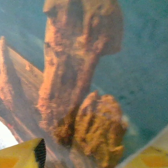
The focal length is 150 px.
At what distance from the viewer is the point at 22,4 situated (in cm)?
6.8

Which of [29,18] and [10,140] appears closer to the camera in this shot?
[29,18]

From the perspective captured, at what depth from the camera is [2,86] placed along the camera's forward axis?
116mm

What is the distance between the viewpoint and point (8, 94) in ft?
0.381

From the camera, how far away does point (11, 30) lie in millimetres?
81

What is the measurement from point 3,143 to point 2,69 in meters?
0.234

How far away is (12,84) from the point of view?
0.106 m

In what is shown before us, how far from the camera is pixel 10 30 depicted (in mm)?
81

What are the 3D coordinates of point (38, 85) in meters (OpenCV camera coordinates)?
(-0.026, 0.001, 0.090)

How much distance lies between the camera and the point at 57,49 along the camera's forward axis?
68 millimetres

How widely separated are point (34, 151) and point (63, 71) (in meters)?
0.039

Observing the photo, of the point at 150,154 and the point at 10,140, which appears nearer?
the point at 150,154

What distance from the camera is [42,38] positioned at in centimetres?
7.3

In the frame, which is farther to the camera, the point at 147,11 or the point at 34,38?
the point at 34,38

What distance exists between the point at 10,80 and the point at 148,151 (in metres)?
0.094

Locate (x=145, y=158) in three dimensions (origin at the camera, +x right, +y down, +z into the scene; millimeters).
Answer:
(26, 31, 65)

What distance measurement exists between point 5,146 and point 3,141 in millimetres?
19
